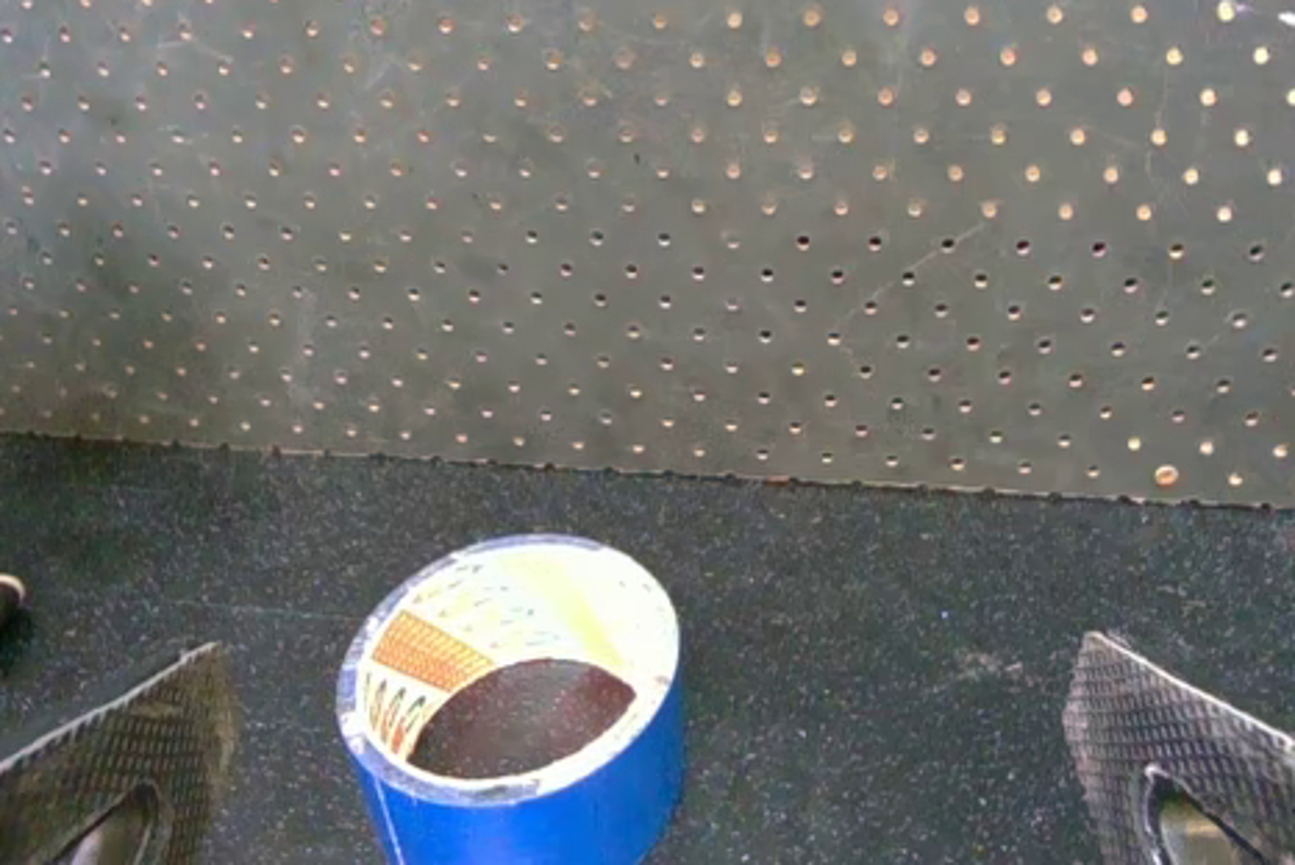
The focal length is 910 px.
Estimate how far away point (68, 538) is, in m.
0.37
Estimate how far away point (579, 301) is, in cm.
36.2
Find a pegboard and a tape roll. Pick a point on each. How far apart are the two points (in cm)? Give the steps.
Pegboard: pixel (993, 173), depth ≈ 31.3 cm
Tape roll: pixel (518, 652), depth ≈ 29.2 cm
Difference across the image ≈ 22.5 cm
Depth difference = 31.3 - 29.2 = 2.1 cm
Straight-line distance = √(difference across the image² + depth difference²) = √(22.5² + 2.1²) = 22.6 cm
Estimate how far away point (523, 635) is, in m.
0.29
